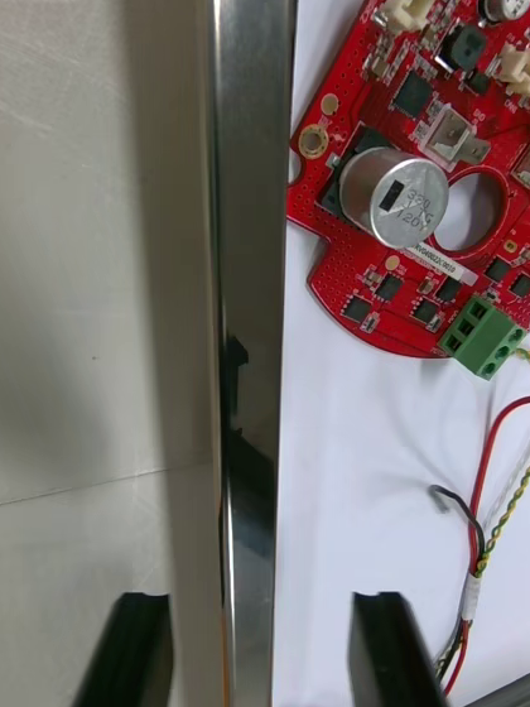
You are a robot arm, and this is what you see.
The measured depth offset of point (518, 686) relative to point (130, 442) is 13.2cm.
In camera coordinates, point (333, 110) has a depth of 9.8cm.
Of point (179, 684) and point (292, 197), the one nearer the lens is point (292, 197).
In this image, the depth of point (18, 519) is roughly 11.1cm.
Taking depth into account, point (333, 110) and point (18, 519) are 11.0cm apart.
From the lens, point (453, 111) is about 10.3cm away.
